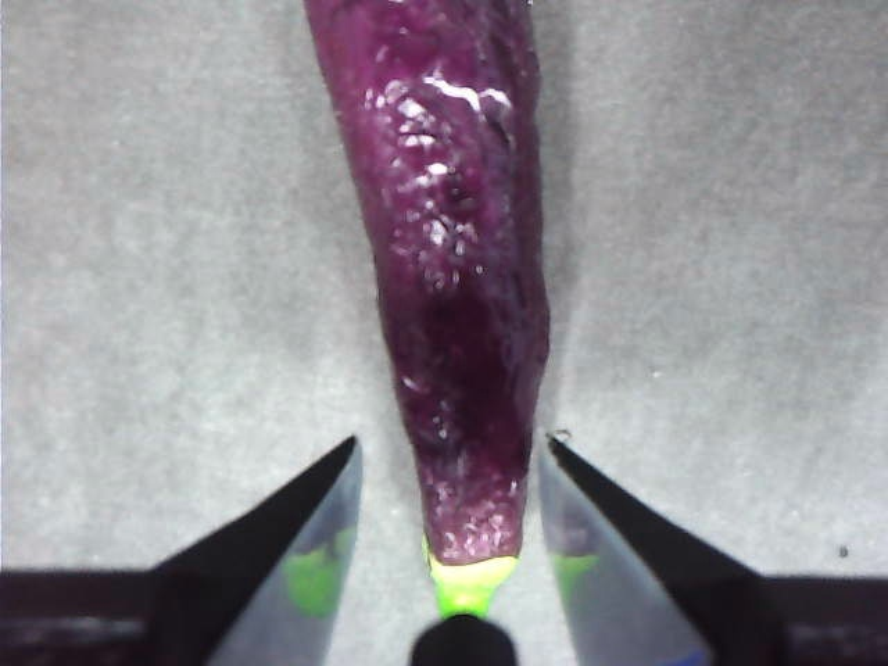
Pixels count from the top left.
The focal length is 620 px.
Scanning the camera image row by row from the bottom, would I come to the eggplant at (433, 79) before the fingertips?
no
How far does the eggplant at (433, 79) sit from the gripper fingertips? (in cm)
about 7.4 cm
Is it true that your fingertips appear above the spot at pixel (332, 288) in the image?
no
